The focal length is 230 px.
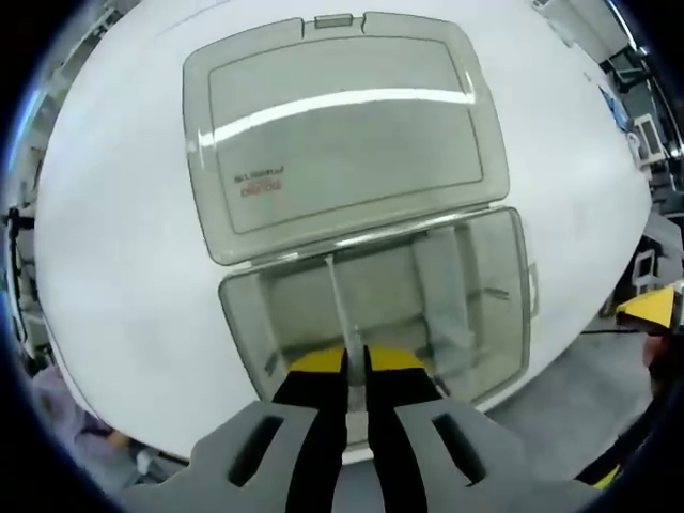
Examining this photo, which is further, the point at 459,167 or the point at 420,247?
the point at 420,247

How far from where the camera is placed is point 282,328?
5.41 inches

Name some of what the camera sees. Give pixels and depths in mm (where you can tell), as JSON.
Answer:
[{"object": "thin clear divider", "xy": [338, 305]}, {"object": "white table", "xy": [118, 224]}, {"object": "hinged lid", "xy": [342, 128], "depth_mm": 98}, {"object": "clear plastic box", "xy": [504, 280]}]

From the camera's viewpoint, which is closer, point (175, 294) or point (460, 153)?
point (460, 153)

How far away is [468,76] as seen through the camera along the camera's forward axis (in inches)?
3.61

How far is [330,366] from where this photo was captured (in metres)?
0.086

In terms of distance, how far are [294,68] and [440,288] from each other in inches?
6.34

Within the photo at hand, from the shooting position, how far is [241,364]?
0.446 feet

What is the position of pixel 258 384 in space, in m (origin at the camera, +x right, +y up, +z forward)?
(-0.047, -0.068, 0.092)

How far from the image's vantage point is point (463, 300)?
0.490ft

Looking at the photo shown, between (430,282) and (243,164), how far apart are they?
0.439 feet

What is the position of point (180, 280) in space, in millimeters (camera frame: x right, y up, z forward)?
(-126, -23, 131)

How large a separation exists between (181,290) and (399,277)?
0.518ft

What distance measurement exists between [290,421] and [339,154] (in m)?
0.108

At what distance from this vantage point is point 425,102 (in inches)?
3.86

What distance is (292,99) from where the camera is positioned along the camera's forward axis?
0.090 metres

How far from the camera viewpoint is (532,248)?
160 millimetres
